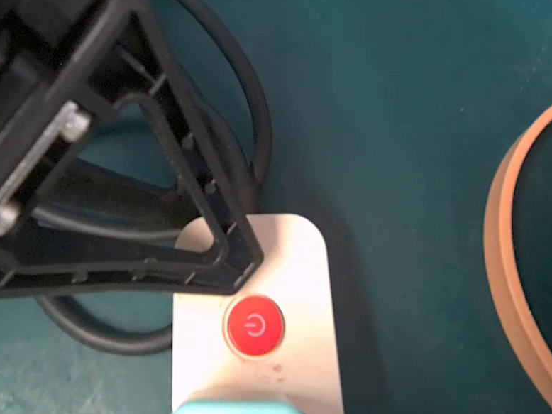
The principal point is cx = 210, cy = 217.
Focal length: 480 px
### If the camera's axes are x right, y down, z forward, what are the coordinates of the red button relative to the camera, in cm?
1.1, 3.4, 13.7

